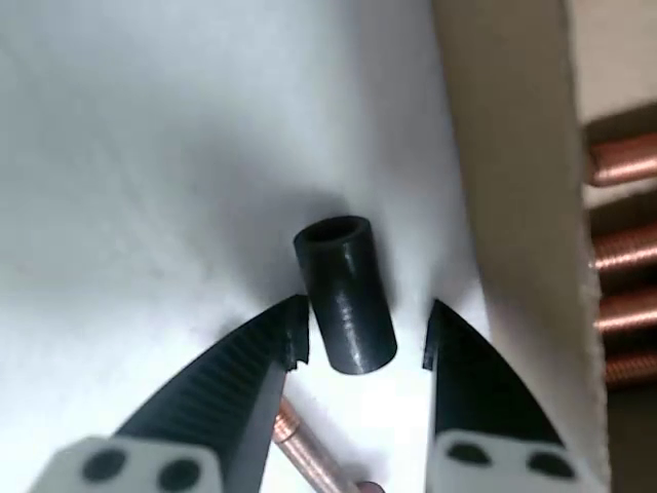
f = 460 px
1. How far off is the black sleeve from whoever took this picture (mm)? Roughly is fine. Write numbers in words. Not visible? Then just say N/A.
One hundred sixteen millimetres
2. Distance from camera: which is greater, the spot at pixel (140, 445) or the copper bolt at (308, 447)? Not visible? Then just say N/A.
The copper bolt at (308, 447)
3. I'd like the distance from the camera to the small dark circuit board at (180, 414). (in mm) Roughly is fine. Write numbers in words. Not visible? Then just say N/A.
N/A
